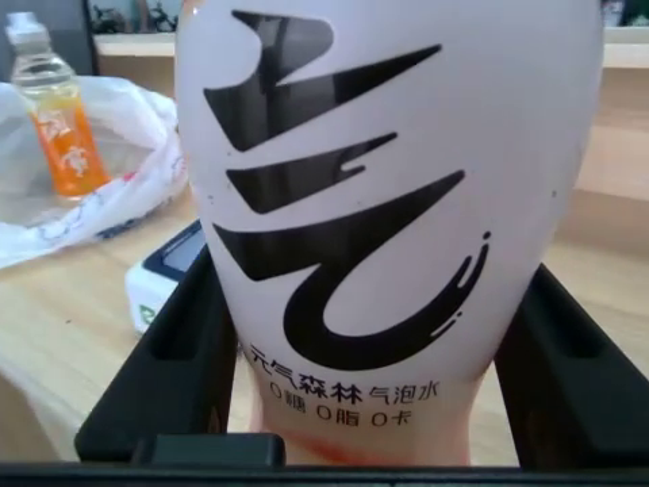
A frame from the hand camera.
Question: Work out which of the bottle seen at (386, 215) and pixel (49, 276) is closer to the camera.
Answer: bottle seen at (386, 215)

